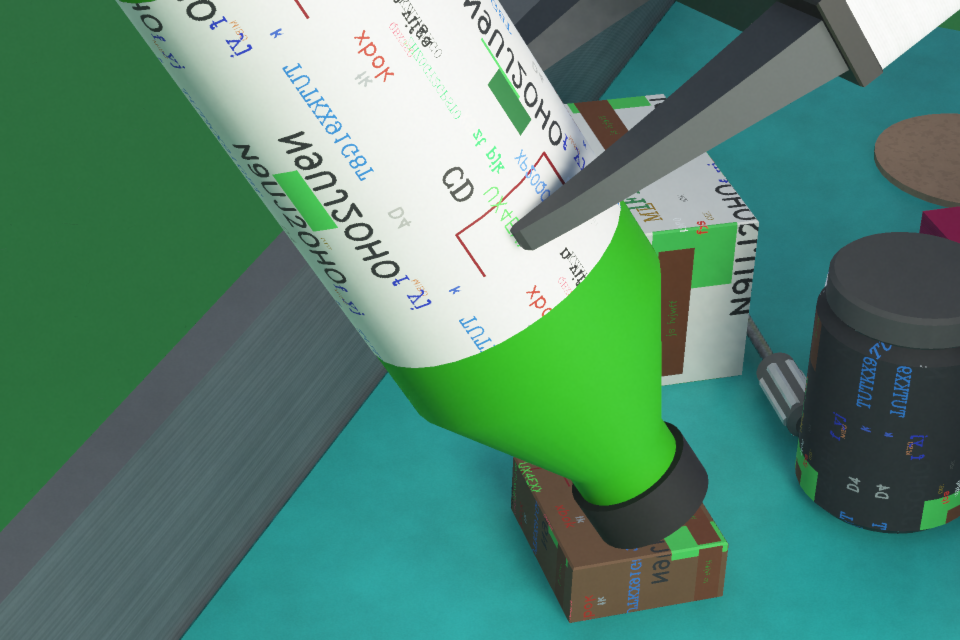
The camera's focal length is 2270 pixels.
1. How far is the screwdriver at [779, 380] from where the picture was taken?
103 centimeters
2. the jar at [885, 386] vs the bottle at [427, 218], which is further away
the jar
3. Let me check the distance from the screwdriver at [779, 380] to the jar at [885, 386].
11 centimeters
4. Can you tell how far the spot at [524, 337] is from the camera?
48 centimeters
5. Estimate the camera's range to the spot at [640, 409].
51 centimeters
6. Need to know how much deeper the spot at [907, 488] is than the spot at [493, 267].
47 centimeters
